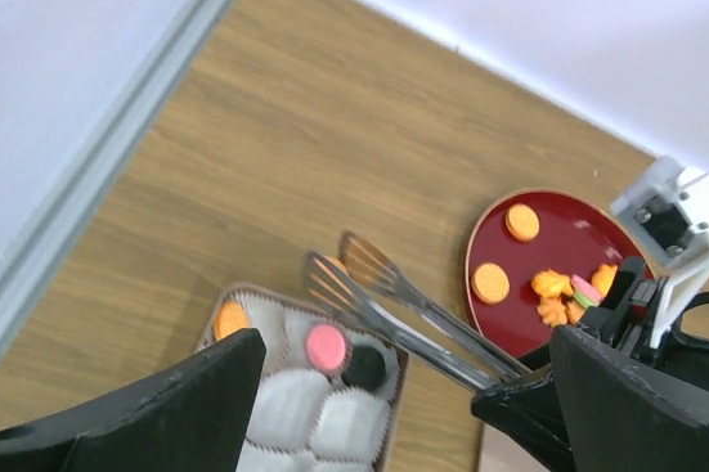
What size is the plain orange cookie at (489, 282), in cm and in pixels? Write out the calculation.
Real size ≈ 4.8 cm
Endpoints: (478, 266), (501, 300)
Apparent size = sqrt((501 - 478)^2 + (300 - 266)^2) = 41 px
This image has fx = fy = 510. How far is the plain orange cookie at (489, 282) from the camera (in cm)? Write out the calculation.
Distance from the camera = focal length * real size / apparent size = 510 * 4.8 / 41 = 59.7 cm
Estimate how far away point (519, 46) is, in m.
0.73
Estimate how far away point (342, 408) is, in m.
0.46
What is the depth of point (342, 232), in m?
0.55
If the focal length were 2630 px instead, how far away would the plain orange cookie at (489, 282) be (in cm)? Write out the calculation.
Distance from the camera = focal length * real size / apparent size = 2630 * 4.8 / 41 = 307.9 cm
